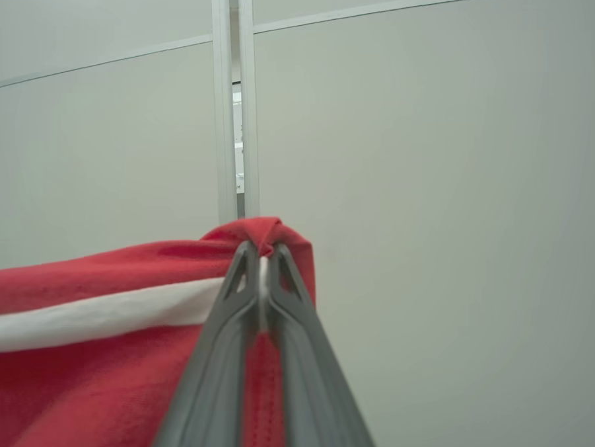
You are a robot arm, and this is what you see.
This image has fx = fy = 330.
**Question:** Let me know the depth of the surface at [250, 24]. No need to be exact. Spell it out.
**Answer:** Forty centimetres.

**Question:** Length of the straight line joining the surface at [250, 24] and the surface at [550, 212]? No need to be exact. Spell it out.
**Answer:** Forty centimetres.

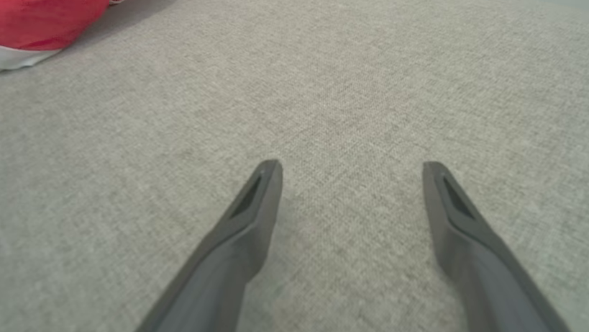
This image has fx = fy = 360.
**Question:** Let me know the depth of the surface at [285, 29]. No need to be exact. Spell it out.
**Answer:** Twenty-one centimetres.

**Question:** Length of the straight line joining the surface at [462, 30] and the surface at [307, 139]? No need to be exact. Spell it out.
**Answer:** Eleven centimetres.

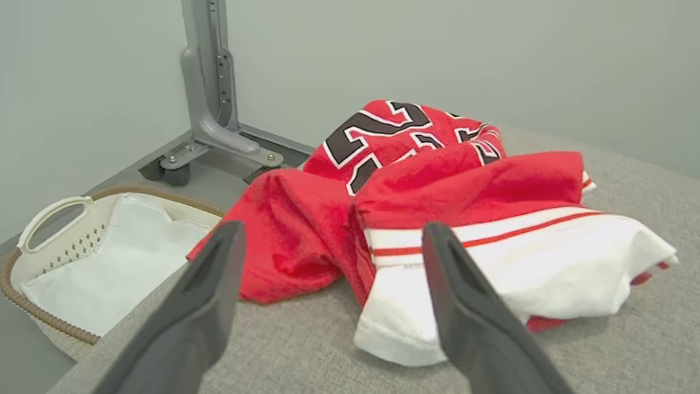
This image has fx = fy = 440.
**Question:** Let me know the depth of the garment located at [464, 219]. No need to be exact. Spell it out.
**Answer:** Twenty-three centimetres.

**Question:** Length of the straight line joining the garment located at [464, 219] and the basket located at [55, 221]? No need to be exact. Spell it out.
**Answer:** Sixty-three centimetres.

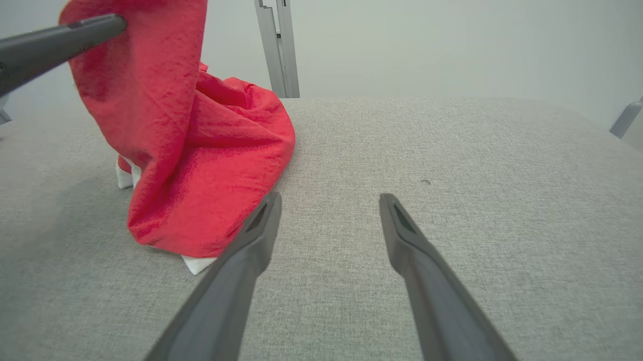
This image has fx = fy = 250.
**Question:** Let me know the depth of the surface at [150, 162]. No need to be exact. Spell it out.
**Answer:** Eighteen centimetres.

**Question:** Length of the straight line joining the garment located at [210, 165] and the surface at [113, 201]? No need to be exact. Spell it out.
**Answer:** Ten centimetres.

